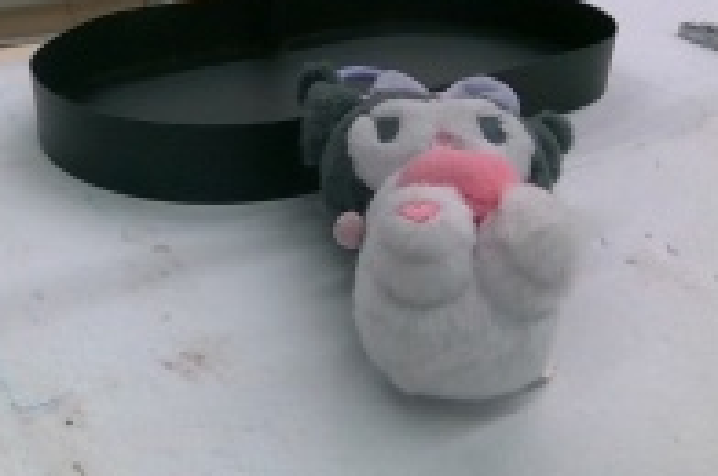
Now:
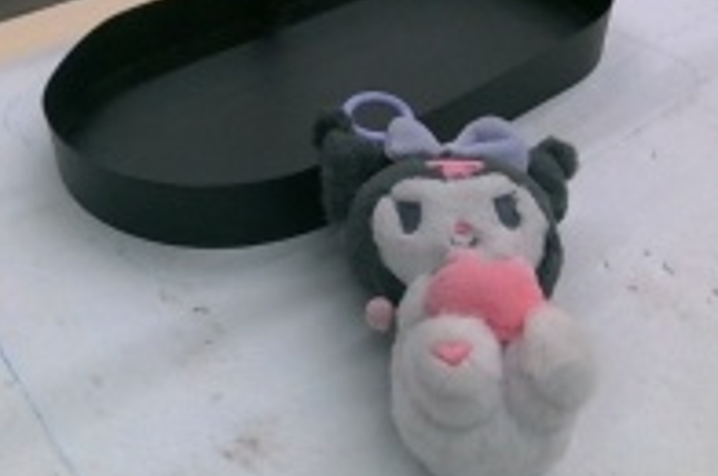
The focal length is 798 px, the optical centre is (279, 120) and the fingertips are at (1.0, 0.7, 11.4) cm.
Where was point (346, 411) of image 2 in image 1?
[306, 339]
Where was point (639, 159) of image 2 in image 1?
[642, 166]
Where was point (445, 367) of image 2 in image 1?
[409, 224]
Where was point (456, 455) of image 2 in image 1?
[418, 337]
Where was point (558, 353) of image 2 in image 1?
[536, 216]
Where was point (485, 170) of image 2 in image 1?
[471, 97]
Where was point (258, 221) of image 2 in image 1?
[235, 176]
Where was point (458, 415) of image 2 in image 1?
[422, 286]
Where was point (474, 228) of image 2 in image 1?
[455, 139]
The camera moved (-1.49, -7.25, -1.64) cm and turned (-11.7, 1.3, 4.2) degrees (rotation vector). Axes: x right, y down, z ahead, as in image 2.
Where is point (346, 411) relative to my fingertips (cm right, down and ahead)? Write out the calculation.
Match in image 1: (306, 339)
Lens distortion: small
Corrected for the turn = (306, 339) rotated by (11.7, -1.3, -4.2) degrees = (297, 169)
Disparity in y = 169 - 411 = -242 px
Pixels from centre = 169 - 120 = 49 px
Depth = (focal length * move down - pixels from centre * move ahead) / disparity = (798 * (-7.25) - 49 * (-1.64)) / (-242) = (-5785.5 - (-80.36)) / (-242) = -5705.14 / (-242) = 23.6 cm
Right of the camera = (x - centre x) * depth / focal length = (346 - 279) * 23.6 / 798 = 2.0 cm
Down from the camera = (y - centre y) * depth / focal length = (411 - 120) * 23.6 / 798 = 8.6 cm
Offset = (right, down, depth) - fingertips = (2.0, 8.6, 23.6) - (1.0, 0.7, 11.4) = (1.0, 7.9, 12.2) cm
Would the fingertips close on that exact spot? no
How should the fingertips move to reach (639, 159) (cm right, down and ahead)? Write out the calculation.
Match in image 1: (642, 166)
Lens distortion: small
Corrected for the turn = (642, 166) rotated by (11.7, -1.3, -4.2) degrees = (621, -24)
Disparity in y = -24 - 159 = -183 px
Pixels from centre = -24 - 120 = -144 px
Depth = (focal length * move down - pixels from centre * move ahead) / disparity = (798 * (-7.25) - (-144) * (-1.64)) / (-183) = (-5785.5 - 236.16) / (-183) = -6021.66 / (-183) = 32.9 cm
Right of the camera = (x - centre x) * depth / focal length = (639 - 279) * 32.9 / 798 = 14.8 cm
Down from the camera = (y - centre y) * depth / focal length = (159 - 120) * 32.9 / 798 = 1.6 cm
Offset = (right, down, depth) - fingertips = (14.8, 1.6, 32.9) - (1.0, 0.7, 11.4) = (13.8, 0.9, 21.5) cm
Would the fingertips close on that exact spot? no
